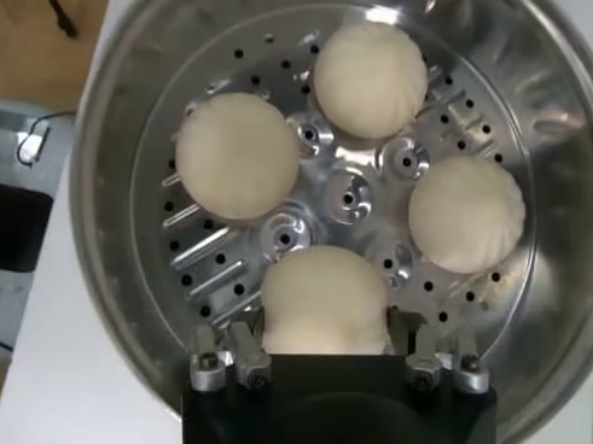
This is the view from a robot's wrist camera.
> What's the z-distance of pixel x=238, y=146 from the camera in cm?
roughly 21.8 cm
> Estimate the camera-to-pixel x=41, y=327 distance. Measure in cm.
roughly 37.2 cm
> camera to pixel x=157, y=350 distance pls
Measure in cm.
roughly 22.0 cm
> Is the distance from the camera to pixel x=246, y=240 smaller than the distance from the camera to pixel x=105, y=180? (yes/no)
no
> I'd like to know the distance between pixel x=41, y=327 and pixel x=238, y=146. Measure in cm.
roughly 29.2 cm
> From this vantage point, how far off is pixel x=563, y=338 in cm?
roughly 20.1 cm
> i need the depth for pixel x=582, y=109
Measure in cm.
roughly 21.7 cm
